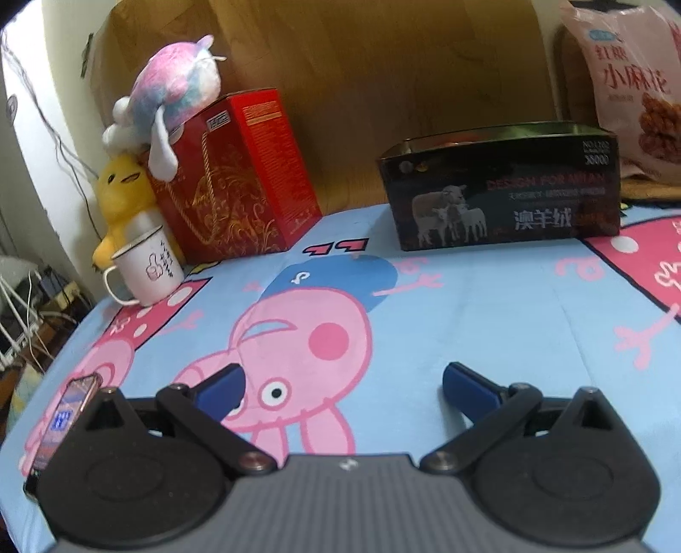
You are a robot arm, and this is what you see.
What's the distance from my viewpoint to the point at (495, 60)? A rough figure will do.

28 centimetres

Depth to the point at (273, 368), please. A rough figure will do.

20 centimetres

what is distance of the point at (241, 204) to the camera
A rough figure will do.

35 centimetres

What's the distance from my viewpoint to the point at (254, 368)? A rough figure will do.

21 centimetres

